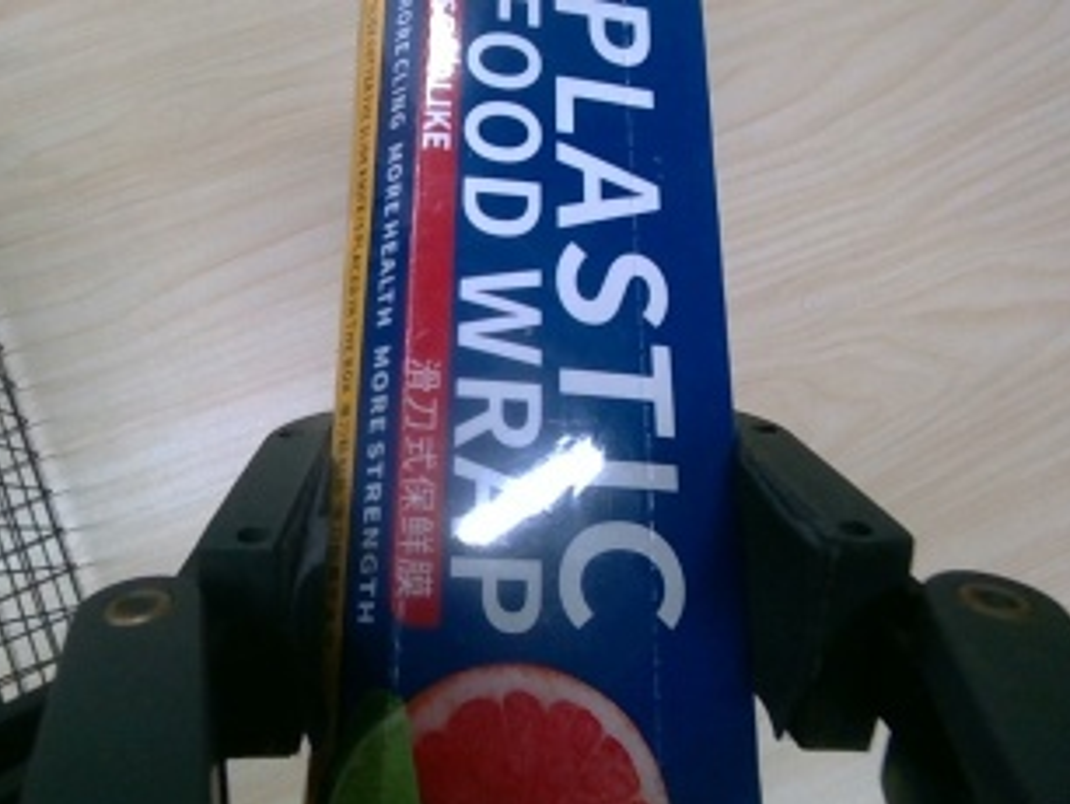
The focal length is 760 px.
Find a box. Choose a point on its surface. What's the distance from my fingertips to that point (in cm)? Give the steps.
Where the fingertips would meet: pixel (512, 470), depth ≈ 11.4 cm
Box: pixel (543, 690), depth ≈ 7.9 cm
Forward = object depth - fingertip depth = 7.9 - 11.4 = -3.5 cm
Right of the fingertips ≈ 0.0 cm
Down from the fingertips ≈ 2.1 cm
Straight-line distance = sqrt(forward^2 + right^2 + down^2) = sqrt((-3.5)^2 + 0.0^2 + 2.1^2) = 4.1 cm
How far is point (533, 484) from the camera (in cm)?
8.5
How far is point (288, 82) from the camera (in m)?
0.28
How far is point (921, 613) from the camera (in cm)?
6.8
